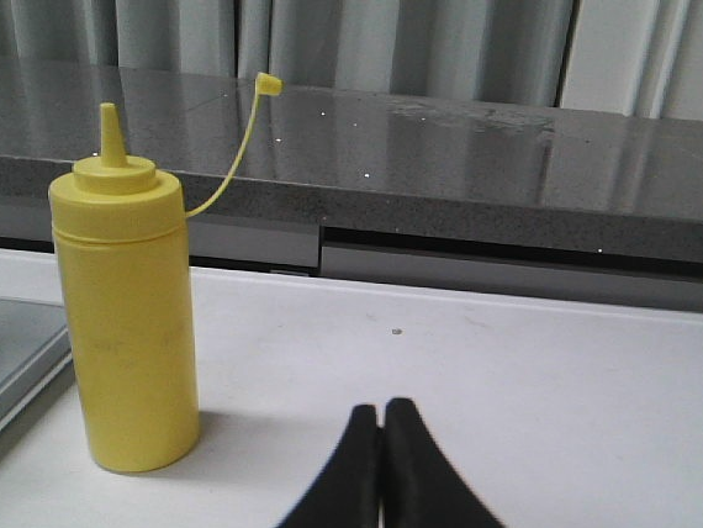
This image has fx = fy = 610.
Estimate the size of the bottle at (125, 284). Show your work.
Actual size ≈ 19.9 cm
Endpoints: (107, 103), (144, 470)
Apparent size = √((144 − 107)² + (470 − 103)²) = 369 px
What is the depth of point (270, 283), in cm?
58.6
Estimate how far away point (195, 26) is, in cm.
109.9
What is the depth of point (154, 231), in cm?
29.4
